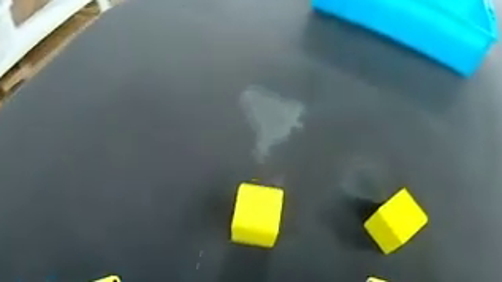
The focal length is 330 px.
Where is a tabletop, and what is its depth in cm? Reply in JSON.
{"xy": [163, 78], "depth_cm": 30.9}
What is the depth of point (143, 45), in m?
0.334
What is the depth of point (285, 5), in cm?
38.0
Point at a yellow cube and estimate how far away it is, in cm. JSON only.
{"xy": [258, 213], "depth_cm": 21.3}
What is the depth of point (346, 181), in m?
0.258
